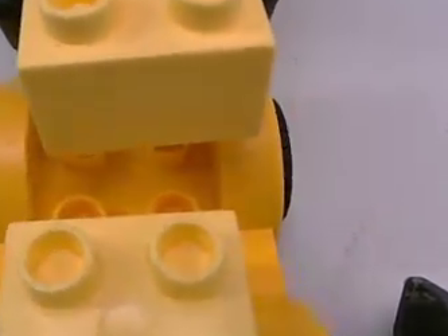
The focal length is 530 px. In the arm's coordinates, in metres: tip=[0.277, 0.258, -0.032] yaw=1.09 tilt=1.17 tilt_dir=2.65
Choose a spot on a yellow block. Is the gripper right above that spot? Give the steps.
Yellow block: pixel (141, 94)
Going straight down, the gripper lands at: (164, 310)
Gap right in the image ≈ -0.003 m
Gap up in the image ≈ 0.013 m
Image right, in the arm's axes = (cos(yaw), sin(yaw)) = (cos(1.09), sin(1.09)) = (0.462, 0.887)
Image up, in the arm's axes = (-sin(yaw), cos(yaw)) = (-0.887, 0.462)
Move = gap right * image right + gap up * image up = -0.003 * (0.462, 0.887) + 0.013 * (-0.887, 0.462) = (-0.013, 0.003) m
Target = tip + move = (0.277, 0.258) + (-0.013, 0.003) = (0.264, 0.261) m
Length of the move = sqrt((-0.013)^2 + 0.003^2) = 0.013 m
Lined up (within 0.02 m)? 0.013 < 0.02, so yes
